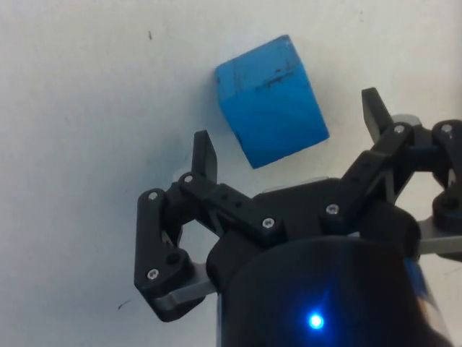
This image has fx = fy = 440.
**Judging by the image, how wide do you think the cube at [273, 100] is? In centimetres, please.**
4.8 cm

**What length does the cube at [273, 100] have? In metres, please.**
0.068 m

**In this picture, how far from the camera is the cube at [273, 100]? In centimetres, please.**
23.3 cm

